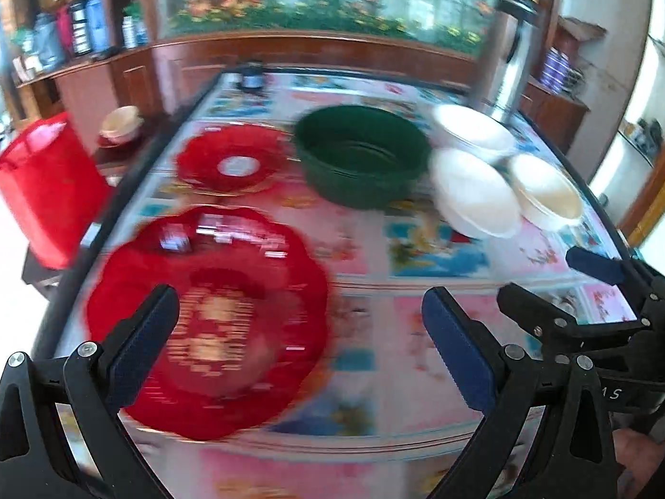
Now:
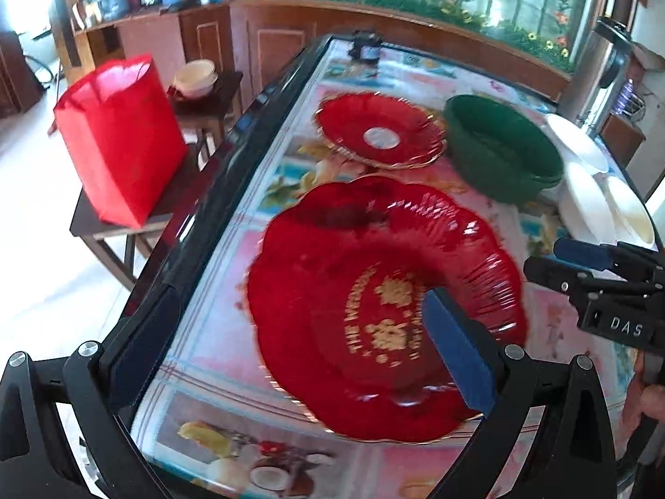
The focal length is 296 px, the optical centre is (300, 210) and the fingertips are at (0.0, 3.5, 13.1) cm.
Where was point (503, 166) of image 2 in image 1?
[342, 171]
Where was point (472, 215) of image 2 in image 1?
[284, 229]
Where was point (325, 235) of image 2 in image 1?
[152, 264]
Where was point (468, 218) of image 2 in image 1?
[278, 233]
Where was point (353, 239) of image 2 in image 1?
[179, 264]
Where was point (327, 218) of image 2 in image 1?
[156, 249]
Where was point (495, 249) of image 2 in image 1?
[305, 260]
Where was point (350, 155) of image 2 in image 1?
[197, 188]
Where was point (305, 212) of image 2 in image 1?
[133, 247]
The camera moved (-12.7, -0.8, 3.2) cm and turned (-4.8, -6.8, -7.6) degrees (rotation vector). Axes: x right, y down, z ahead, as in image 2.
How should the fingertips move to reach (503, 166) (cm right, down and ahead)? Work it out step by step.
In image 1: (342, 171)
Lens distortion: too large to triangulate
Depth ≈ 23.6 cm
Right of the camera ≈ 19.8 cm
Down from the camera ≈ -4.3 cm
Offset = (right, down, depth) - fingertips = (19.8, -4.3, 23.6) - (0.0, 3.5, 13.1) = (19.8, -7.8, 10.5) cm
Between the fingers? no
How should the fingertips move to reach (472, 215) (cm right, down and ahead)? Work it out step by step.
In image 1: (284, 229)
Lens distortion: too large to triangulate
Depth ≈ 20.6 cm
Right of the camera ≈ 13.6 cm
Down from the camera ≈ 0.5 cm
Offset = (right, down, depth) - fingertips = (13.6, 0.5, 20.6) - (0.0, 3.5, 13.1) = (13.6, -3.0, 7.5) cm
Between the fingers? no
